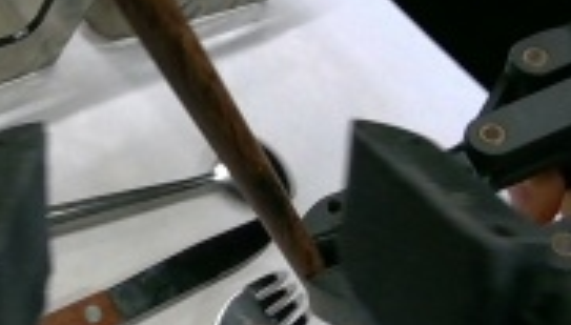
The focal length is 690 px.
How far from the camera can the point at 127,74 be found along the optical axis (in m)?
0.300

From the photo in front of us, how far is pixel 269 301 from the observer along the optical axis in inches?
10.06

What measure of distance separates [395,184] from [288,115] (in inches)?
10.51

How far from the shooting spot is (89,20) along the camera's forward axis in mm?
293

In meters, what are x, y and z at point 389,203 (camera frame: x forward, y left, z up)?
(0.095, -0.013, -0.005)

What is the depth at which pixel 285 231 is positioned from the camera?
0.102m

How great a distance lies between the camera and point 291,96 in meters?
0.369

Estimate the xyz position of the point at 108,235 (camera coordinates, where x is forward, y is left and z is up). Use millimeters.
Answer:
(245, 64, -27)

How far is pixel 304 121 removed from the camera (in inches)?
14.30

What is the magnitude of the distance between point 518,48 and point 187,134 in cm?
16.7

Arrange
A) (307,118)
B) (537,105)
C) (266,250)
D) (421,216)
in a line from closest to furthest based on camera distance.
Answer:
(421,216) < (537,105) < (266,250) < (307,118)

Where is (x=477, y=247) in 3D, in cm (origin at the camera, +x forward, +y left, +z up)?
(7.8, -2.0, -0.9)

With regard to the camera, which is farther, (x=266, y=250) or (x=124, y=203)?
(x=266, y=250)

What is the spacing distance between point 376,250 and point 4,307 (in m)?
0.051

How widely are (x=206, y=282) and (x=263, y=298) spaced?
2.2 cm

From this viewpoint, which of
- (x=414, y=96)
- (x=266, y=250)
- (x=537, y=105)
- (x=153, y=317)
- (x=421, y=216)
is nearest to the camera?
(x=421, y=216)

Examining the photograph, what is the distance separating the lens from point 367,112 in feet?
1.334

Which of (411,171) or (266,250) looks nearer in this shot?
(411,171)

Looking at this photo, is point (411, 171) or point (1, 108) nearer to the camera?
point (411, 171)

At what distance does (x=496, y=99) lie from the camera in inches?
6.66

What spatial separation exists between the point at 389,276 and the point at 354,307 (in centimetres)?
4.8

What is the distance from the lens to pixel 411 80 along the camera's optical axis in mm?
460

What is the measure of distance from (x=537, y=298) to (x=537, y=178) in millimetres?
99
